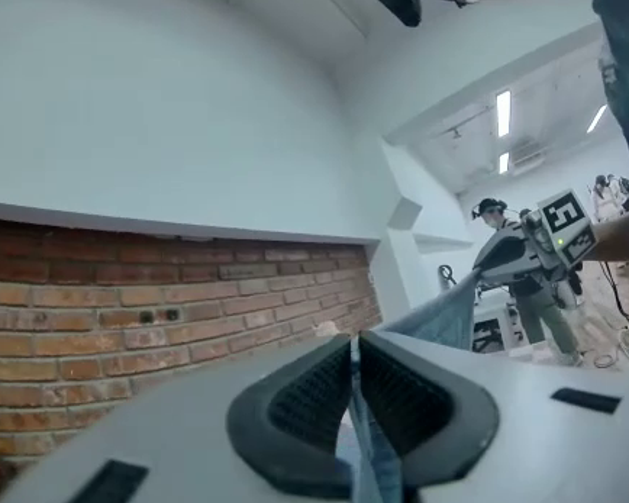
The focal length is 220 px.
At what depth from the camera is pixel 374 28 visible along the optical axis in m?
1.316

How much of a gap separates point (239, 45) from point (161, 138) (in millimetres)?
838

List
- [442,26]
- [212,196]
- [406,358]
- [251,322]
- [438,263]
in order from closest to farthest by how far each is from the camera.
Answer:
[406,358] → [212,196] → [251,322] → [442,26] → [438,263]

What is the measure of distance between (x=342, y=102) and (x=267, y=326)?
69.94 inches

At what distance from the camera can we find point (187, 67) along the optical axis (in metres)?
0.637

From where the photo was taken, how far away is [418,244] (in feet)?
6.917

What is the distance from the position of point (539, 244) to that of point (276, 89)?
1294 millimetres

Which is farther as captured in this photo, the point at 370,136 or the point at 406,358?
the point at 370,136

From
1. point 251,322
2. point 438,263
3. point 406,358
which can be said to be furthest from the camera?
point 438,263

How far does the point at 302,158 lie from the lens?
38.92 inches

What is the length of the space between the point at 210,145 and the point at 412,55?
1601 millimetres

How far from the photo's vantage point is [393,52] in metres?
1.232

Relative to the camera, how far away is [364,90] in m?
1.440

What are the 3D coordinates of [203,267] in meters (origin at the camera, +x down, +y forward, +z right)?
(0.057, 0.699, -0.362)

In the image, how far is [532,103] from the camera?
6.284 feet

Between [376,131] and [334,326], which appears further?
[376,131]

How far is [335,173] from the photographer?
1.157 m

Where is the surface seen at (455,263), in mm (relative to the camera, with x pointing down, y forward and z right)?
(237, 3032, 2213)

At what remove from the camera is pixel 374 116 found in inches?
54.79

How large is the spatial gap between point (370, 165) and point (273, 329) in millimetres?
1120

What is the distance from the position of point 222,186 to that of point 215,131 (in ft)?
0.726

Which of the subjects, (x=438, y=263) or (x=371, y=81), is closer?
(x=371, y=81)

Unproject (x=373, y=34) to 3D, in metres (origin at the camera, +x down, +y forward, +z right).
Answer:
(-1.926, 1.332, 0.452)
